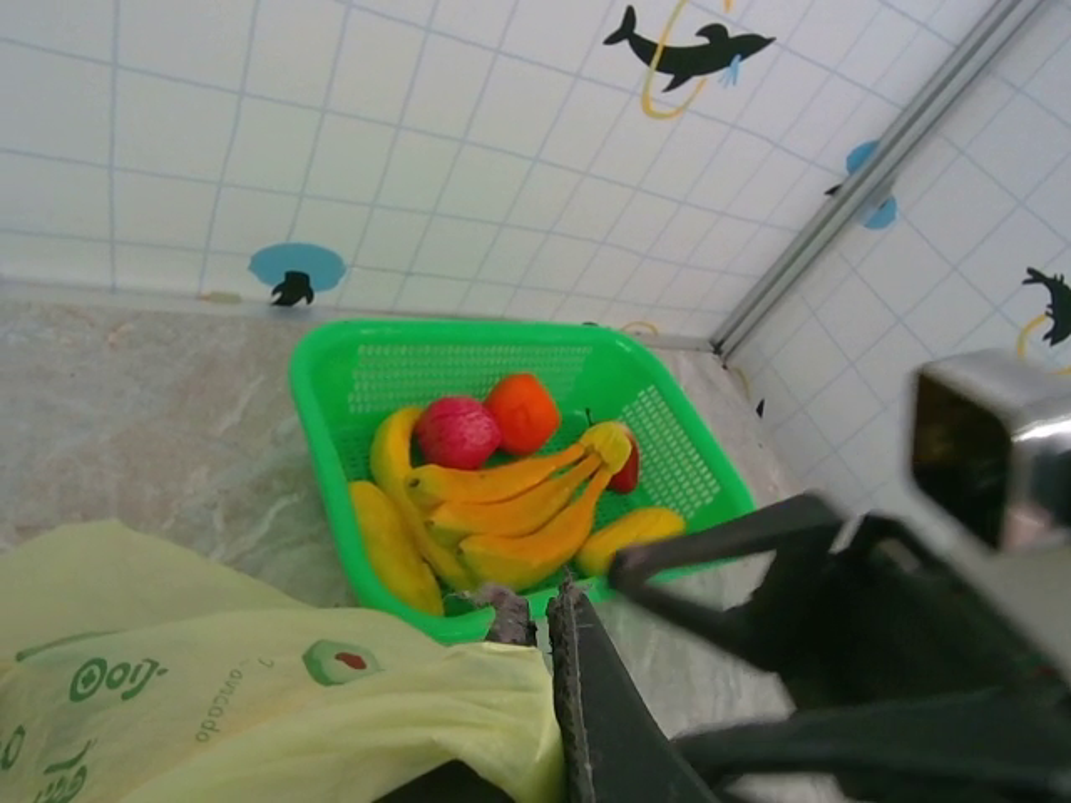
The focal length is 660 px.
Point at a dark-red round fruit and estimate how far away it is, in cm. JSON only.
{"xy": [456, 432], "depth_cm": 53.5}
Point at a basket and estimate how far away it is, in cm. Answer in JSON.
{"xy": [471, 332], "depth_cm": 57.2}
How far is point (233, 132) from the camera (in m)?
0.515
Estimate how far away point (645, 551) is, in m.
0.203
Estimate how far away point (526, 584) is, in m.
0.501
